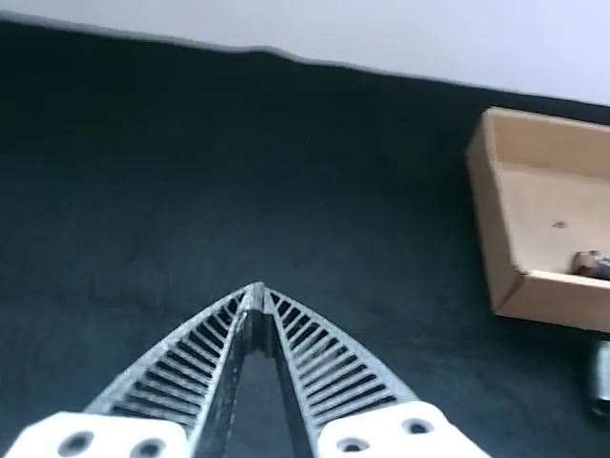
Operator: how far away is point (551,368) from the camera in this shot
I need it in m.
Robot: 0.277 metres
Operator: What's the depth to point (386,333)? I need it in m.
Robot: 0.277 metres
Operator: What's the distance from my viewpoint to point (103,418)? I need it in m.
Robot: 0.075 metres
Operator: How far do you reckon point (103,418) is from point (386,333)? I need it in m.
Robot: 0.225 metres
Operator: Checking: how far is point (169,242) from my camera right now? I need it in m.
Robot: 0.301 metres
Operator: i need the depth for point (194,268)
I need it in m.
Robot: 0.290 metres
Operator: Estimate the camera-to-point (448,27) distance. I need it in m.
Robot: 0.442 metres
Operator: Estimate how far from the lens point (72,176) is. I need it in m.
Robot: 0.329 metres
